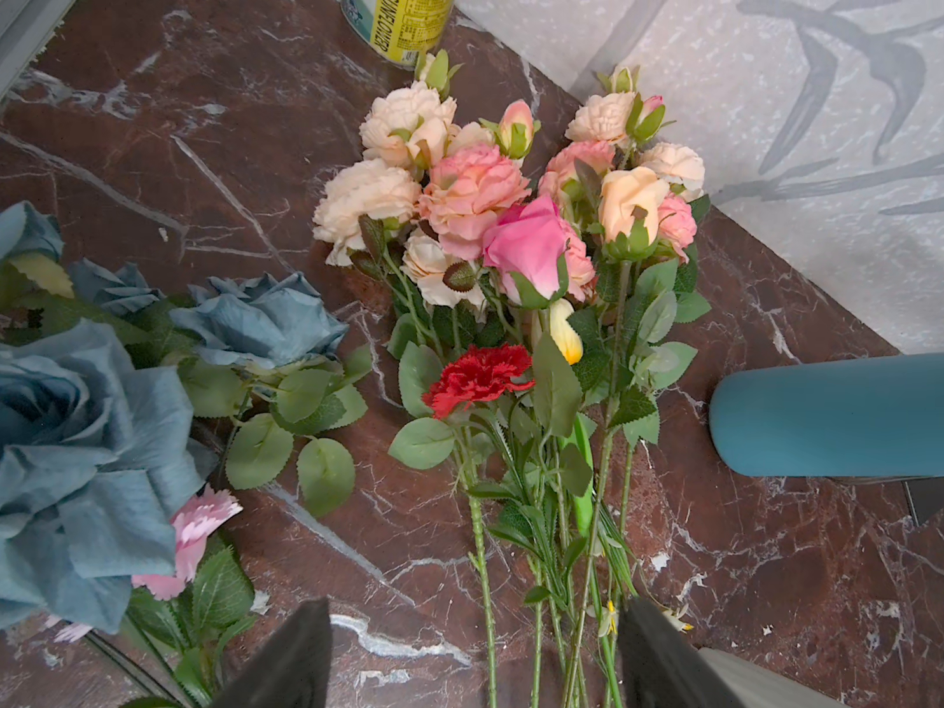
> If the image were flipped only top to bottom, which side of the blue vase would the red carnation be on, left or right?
left
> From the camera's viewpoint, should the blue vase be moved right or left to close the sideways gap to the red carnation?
left
